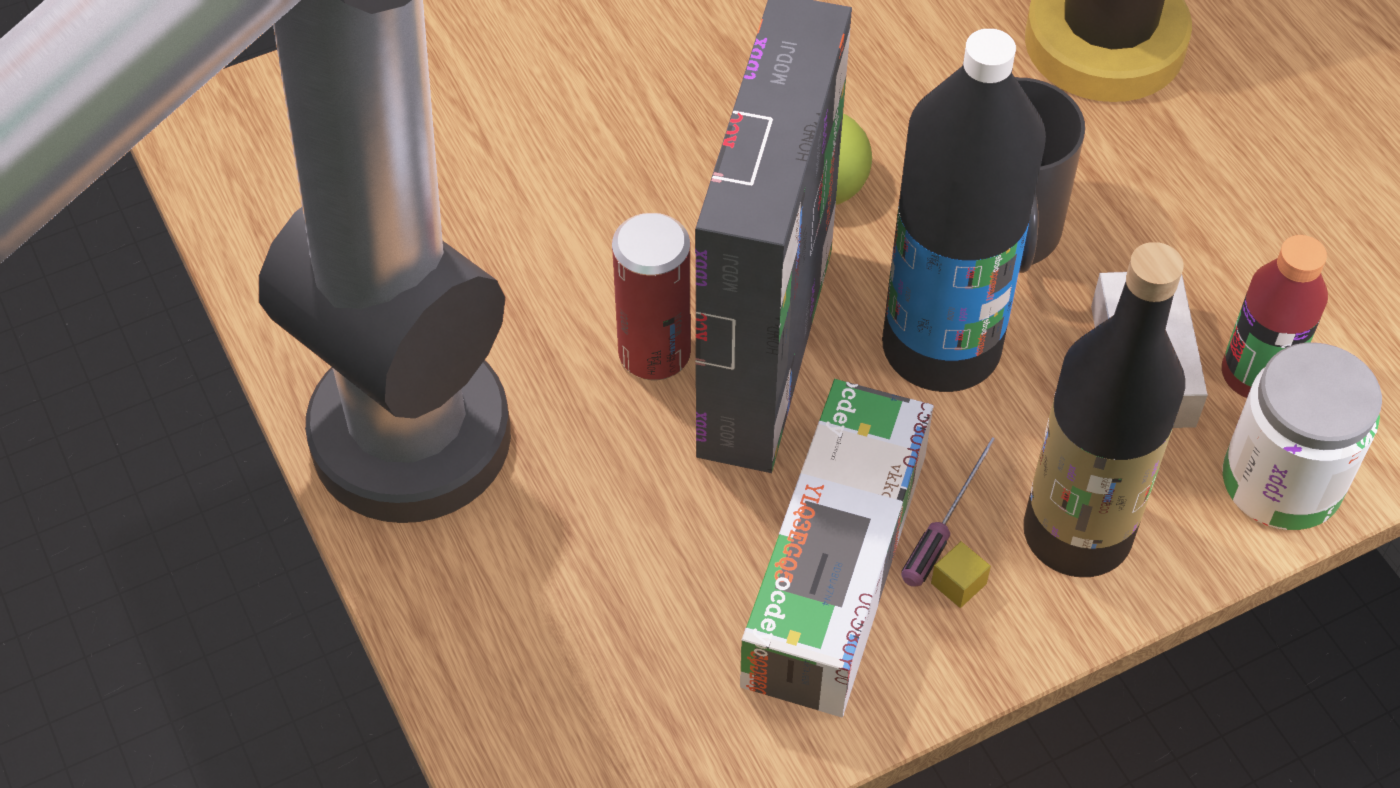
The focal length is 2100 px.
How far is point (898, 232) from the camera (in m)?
1.417
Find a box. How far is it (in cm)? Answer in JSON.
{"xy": [768, 231], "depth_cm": 126.4}
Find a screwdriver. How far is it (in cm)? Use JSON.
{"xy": [934, 538], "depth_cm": 142.6}
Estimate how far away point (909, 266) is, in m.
1.419
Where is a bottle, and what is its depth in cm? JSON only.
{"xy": [1109, 426], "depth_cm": 127.5}
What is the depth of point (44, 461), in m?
2.362
